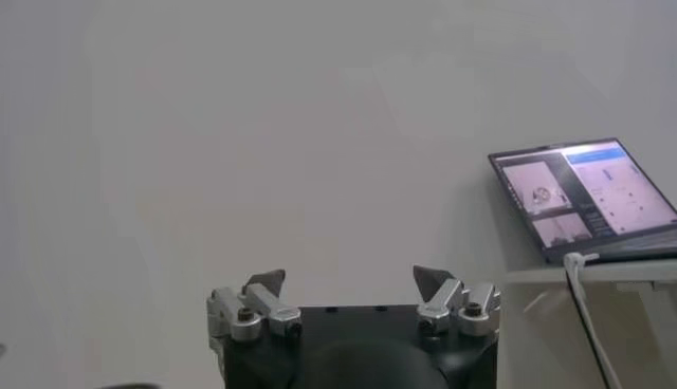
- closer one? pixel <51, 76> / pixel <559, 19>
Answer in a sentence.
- Pixel <51, 76> is nearer.
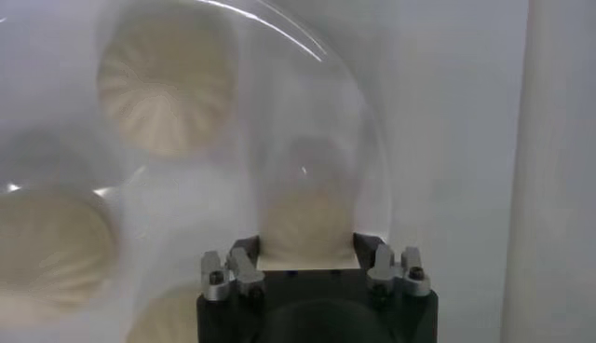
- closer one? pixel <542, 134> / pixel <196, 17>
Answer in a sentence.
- Pixel <196, 17> is nearer.
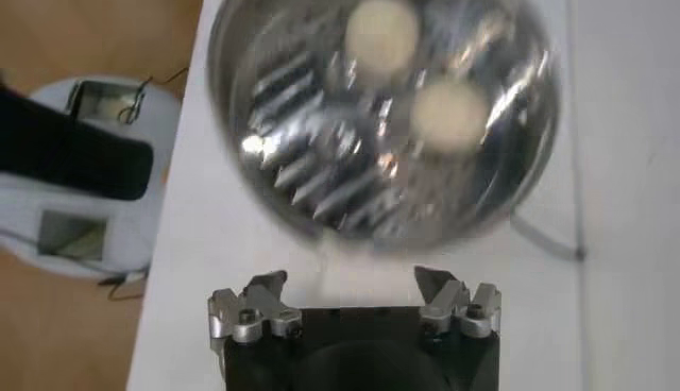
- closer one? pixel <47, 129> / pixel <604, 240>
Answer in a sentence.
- Pixel <604, 240> is nearer.
